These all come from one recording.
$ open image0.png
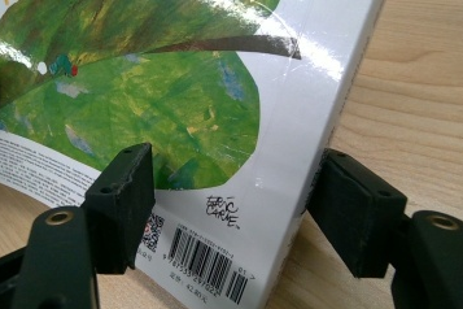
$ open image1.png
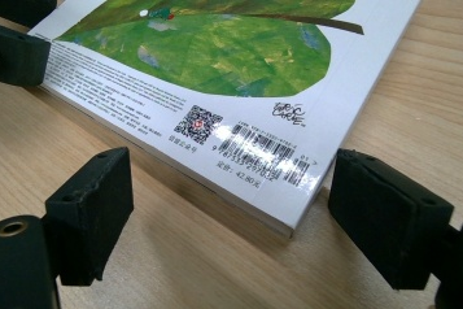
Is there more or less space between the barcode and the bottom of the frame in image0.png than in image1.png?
less
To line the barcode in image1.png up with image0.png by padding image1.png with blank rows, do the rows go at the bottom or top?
top
